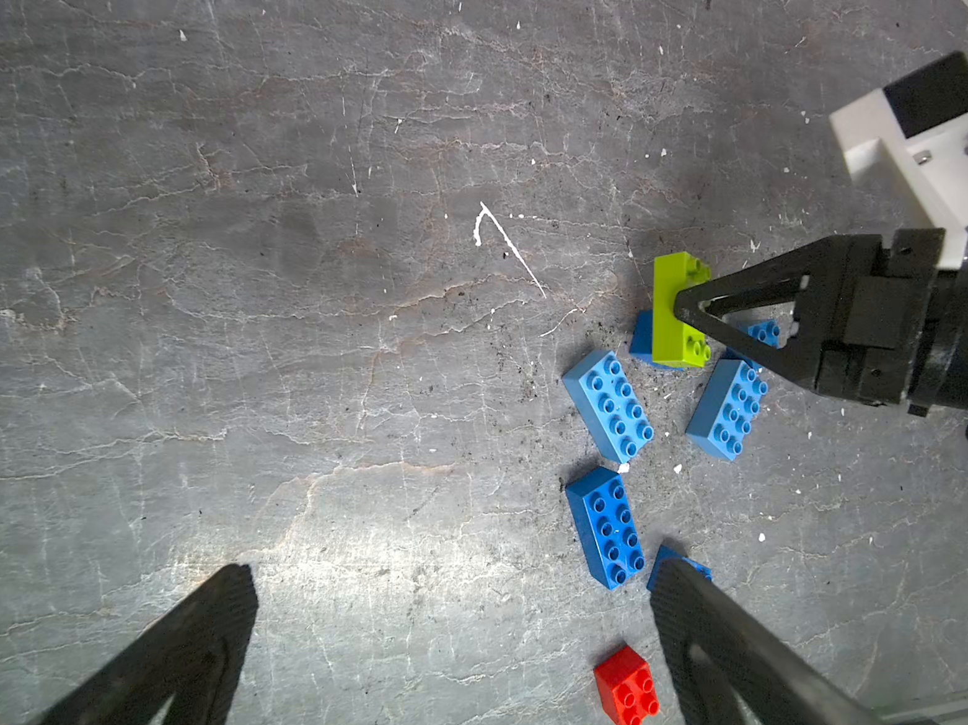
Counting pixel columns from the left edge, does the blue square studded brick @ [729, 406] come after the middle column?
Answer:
yes
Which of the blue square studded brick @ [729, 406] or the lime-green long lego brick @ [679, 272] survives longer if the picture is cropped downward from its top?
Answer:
the blue square studded brick
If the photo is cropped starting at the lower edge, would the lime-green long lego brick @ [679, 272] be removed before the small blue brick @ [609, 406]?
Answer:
no
